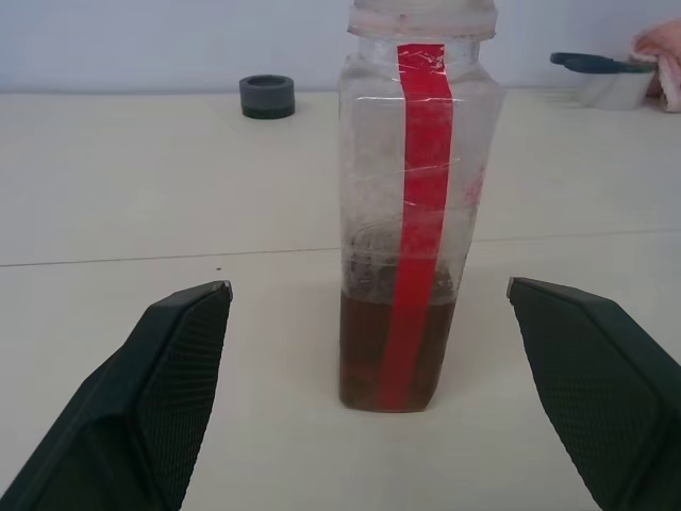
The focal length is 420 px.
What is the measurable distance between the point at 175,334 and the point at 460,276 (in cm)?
10.7

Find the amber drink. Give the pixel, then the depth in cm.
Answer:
(363, 345), 16.1 cm

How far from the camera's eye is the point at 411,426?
0.569ft

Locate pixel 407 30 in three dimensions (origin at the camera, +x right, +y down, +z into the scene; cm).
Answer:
(1.8, -6.1, 11.0)

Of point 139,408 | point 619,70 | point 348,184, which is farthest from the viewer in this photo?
point 619,70

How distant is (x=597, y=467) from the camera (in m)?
0.070

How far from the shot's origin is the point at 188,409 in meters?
0.073

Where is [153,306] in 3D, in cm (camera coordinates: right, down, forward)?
(-3.5, 0.9, 7.8)

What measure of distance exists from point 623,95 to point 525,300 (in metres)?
0.573

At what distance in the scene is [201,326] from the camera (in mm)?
81

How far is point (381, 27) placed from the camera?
11.2cm

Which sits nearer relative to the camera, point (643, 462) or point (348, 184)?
point (643, 462)

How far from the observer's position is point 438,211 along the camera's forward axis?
0.130 m

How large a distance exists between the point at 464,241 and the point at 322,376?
95mm

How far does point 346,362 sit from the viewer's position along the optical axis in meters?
0.170

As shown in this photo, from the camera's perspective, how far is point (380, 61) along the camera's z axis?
0.117 meters

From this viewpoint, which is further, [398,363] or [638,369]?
[398,363]

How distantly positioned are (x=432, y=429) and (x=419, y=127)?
122 mm
